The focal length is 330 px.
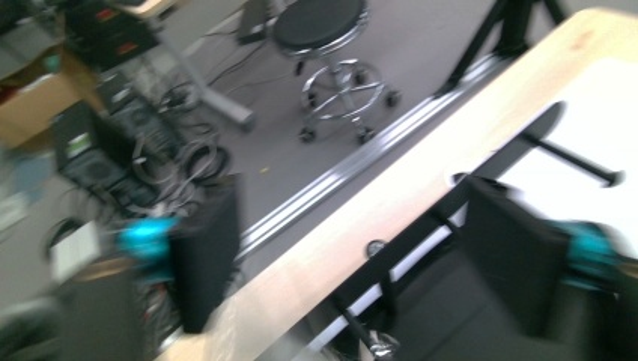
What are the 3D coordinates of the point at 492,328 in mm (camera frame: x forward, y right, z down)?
(285, 152, 130)

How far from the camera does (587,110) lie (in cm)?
37.6

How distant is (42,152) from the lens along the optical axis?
197.1cm

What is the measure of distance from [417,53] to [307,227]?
3.097 ft

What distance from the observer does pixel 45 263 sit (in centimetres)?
150.9

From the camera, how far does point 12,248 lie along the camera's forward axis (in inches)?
64.37

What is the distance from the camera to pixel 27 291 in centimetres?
145.1

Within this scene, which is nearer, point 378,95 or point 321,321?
point 321,321

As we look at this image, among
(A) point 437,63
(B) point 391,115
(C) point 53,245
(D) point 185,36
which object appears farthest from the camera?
(D) point 185,36

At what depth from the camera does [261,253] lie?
1146mm

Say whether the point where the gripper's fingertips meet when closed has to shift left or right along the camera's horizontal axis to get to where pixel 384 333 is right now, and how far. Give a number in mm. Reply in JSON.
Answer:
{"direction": "right", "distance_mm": 52}

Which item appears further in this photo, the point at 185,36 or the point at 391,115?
the point at 185,36

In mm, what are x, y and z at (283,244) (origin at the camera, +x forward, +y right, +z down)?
(1142, -125, 223)

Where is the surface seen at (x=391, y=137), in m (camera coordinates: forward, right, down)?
(1.249, 0.277, -0.164)

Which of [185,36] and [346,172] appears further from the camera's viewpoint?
[185,36]

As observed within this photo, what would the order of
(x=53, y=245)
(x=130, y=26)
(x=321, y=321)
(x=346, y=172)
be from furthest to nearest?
(x=130, y=26) → (x=53, y=245) → (x=346, y=172) → (x=321, y=321)

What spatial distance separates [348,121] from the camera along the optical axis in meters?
1.37

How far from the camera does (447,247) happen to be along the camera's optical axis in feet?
1.09

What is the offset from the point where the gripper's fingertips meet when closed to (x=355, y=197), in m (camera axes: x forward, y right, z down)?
(0.312, 0.038, 0.015)

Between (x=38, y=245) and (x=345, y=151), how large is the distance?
1.58 metres

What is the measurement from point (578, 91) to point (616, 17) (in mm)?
177

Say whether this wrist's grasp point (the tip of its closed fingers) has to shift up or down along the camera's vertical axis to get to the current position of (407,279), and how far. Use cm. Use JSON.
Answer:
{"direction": "down", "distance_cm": 8.8}

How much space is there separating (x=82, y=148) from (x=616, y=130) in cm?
146.1

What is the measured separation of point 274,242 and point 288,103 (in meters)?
0.71

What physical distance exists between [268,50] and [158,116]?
0.74 meters

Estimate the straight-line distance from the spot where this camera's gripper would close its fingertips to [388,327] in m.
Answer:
0.24

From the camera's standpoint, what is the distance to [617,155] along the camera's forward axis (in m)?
0.34
